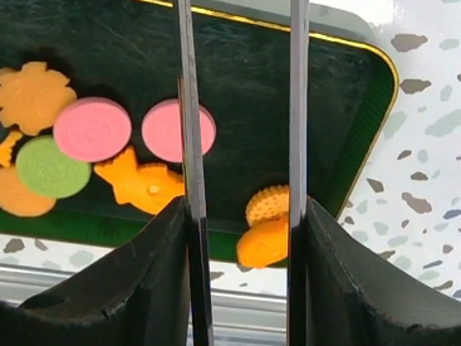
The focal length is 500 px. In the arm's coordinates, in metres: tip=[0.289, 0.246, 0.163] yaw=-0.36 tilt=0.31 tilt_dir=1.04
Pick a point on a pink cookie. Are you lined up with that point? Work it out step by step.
Pink cookie: pixel (92, 128)
Spot straight below the gripper: (234, 34)
Error right in the image ≈ -0.085 m
Error up in the image ≈ -0.050 m
Image right, in the arm's axes = (cos(yaw), sin(yaw)) = (cos(-0.36), sin(-0.36)) = (0.936, -0.352)
Image up, in the arm's axes = (-sin(yaw), cos(yaw)) = (0.352, 0.936)
Move = error right × image right + error up × image up = -0.085 × (0.936, -0.352) + (-0.050) × (0.352, 0.936) = (-0.097, -0.017) m
New position = tip + move = (0.289, 0.246) + (-0.097, -0.017) = (0.192, 0.229) m
Length of the move = √((-0.097)² + (-0.017)²) = 0.098 m
Lined up (within 0.02 m)? 0.098 ≥ 0.02, so no
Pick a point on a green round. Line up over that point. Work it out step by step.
Green round: pixel (49, 173)
Spot straight below the gripper: (234, 34)
Error right in the image ≈ -0.117 m
Error up in the image ≈ -0.083 m
Image right, in the arm's axes = (cos(yaw), sin(yaw)) = (cos(-0.36), sin(-0.36)) = (0.936, -0.352)
Image up, in the arm's axes = (-sin(yaw), cos(yaw)) = (0.352, 0.936)
Move = error right × image right + error up × image up = -0.117 × (0.936, -0.352) + (-0.083) × (0.352, 0.936) = (-0.139, -0.037) m
New position = tip + move = (0.289, 0.246) + (-0.139, -0.037) = (0.150, 0.209) m
Length of the move = √((-0.139)² + (-0.037)²) = 0.144 m
Lined up before moving (within 0.02 m)? 0.144 ≥ 0.02, so no
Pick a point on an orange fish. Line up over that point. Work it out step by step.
Orange fish: pixel (147, 186)
Spot straight below the gripper: (234, 34)
Error right in the image ≈ -0.058 m
Error up in the image ≈ -0.096 m
Image right, in the arm's axes = (cos(yaw), sin(yaw)) = (cos(-0.36), sin(-0.36)) = (0.936, -0.352)
Image up, in the arm's axes = (-sin(yaw), cos(yaw)) = (0.352, 0.936)
Move = error right × image right + error up × image up = -0.058 × (0.936, -0.352) + (-0.096) × (0.352, 0.936) = (-0.088, -0.069) m
New position = tip + move = (0.289, 0.246) + (-0.088, -0.069) = (0.201, 0.177) m
Length of the move = √((-0.088)² + (-0.069)²) = 0.112 m
Lined up before moving (within 0.02 m)? 0.112 ≥ 0.02, so no
